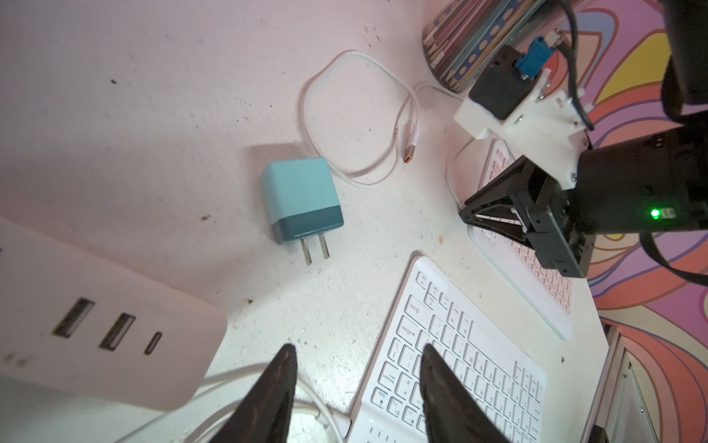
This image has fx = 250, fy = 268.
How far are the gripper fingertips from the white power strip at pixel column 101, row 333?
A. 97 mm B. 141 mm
A
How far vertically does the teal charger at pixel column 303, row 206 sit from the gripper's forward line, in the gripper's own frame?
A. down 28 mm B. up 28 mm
B
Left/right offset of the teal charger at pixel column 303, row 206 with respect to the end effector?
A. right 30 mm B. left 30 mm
B
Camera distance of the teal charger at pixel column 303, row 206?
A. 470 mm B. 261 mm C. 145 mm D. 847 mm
C
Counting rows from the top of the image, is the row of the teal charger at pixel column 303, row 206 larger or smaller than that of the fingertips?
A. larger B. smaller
B
